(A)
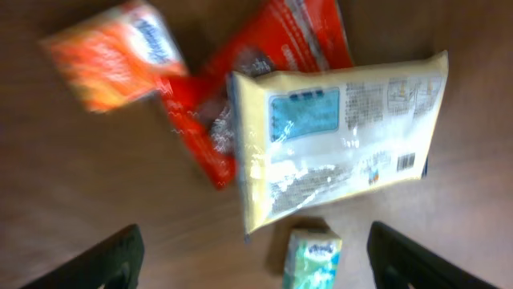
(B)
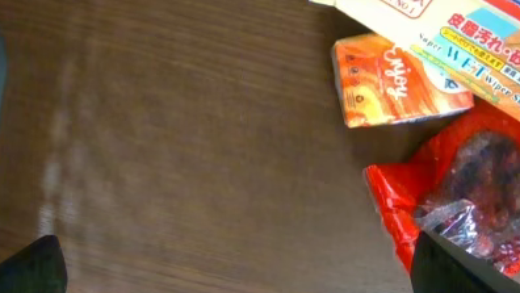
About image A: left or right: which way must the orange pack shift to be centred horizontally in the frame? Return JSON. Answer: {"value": "right"}
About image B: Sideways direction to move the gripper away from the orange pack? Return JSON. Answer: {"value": "left"}
